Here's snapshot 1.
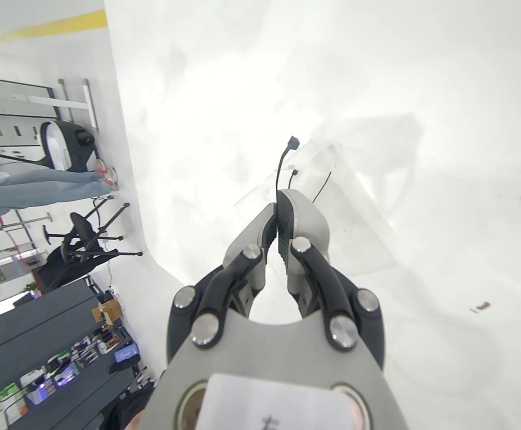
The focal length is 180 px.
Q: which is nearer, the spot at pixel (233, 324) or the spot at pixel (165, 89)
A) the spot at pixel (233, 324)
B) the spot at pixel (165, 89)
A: A
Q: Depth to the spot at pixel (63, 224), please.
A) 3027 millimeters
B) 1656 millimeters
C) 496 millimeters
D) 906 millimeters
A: A
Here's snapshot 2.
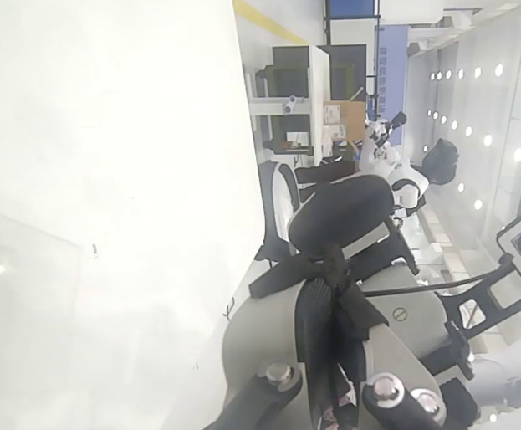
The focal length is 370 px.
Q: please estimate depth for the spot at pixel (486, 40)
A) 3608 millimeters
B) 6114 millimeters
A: B
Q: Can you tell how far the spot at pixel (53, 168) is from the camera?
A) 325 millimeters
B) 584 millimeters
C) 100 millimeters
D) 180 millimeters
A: A
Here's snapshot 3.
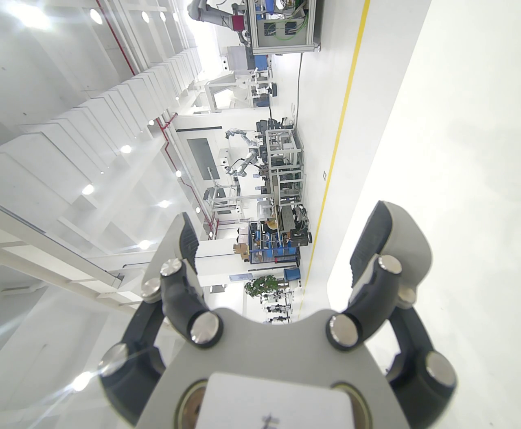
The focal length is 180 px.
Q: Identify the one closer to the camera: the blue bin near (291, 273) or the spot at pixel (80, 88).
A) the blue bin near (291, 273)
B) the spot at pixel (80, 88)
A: B
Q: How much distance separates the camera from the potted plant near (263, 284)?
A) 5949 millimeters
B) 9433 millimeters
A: A
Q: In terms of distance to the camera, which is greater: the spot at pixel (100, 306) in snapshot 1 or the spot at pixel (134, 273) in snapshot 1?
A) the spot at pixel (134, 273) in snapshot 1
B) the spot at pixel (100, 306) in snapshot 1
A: B
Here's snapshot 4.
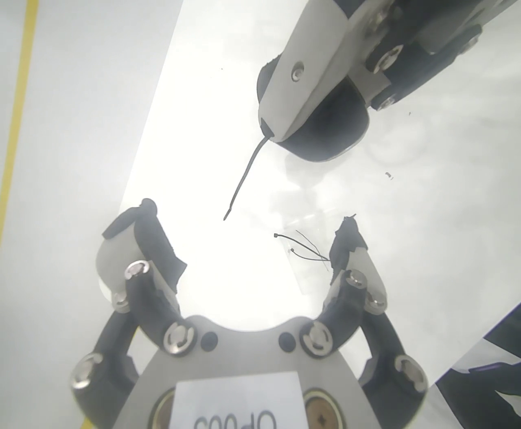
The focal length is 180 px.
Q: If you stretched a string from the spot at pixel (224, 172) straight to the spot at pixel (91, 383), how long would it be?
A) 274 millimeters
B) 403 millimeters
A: A
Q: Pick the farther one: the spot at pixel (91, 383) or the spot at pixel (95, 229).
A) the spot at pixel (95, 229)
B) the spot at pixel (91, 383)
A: A
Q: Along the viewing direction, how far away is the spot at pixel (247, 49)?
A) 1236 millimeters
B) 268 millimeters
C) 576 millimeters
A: B
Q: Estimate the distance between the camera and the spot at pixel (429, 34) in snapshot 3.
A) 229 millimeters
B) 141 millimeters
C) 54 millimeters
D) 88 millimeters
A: A
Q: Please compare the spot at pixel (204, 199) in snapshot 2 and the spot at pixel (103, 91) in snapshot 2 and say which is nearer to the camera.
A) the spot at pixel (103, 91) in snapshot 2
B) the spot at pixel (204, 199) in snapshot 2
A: A
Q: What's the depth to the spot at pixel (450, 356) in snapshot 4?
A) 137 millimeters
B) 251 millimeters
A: B
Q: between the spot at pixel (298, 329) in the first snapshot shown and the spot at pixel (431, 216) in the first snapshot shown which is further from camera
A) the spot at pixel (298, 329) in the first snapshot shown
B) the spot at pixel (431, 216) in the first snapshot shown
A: B
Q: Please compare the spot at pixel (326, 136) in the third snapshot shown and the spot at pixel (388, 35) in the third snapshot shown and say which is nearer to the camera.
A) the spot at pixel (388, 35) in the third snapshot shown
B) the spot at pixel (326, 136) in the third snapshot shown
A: A
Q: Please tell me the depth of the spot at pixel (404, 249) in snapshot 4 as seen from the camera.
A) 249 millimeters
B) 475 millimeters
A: A
